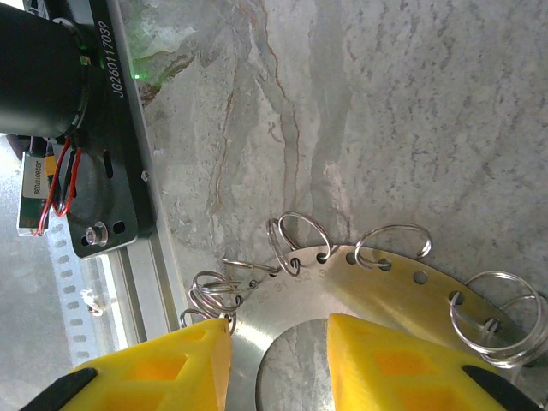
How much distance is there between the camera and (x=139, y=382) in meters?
0.060

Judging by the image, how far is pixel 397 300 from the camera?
4.34 inches

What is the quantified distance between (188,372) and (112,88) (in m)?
0.163

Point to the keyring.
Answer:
[360, 259]

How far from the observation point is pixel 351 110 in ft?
0.380

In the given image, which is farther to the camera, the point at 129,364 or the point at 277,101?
the point at 277,101

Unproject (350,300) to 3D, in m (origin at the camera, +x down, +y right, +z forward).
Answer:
(0.034, 0.027, 0.120)

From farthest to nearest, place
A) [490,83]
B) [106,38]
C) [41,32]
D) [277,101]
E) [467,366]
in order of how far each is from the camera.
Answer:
1. [106,38]
2. [41,32]
3. [277,101]
4. [490,83]
5. [467,366]

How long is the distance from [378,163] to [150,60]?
0.129 m

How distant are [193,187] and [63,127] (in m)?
0.081

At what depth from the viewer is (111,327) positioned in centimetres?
20.5

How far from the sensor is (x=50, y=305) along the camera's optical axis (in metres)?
0.246

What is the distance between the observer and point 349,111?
0.381 ft

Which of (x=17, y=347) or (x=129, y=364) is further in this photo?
(x=17, y=347)

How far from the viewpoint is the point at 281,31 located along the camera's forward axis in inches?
5.06

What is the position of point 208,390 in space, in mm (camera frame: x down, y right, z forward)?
(38, -14, 68)

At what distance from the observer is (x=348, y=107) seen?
11.6 cm

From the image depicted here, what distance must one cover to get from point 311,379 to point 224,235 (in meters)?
0.069
